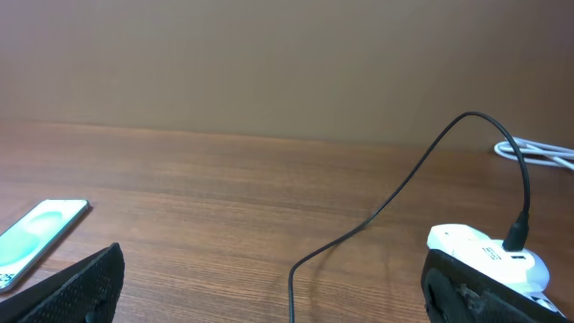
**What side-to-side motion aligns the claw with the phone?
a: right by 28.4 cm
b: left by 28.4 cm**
b

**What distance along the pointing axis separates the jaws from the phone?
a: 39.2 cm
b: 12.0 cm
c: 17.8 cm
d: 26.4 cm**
c

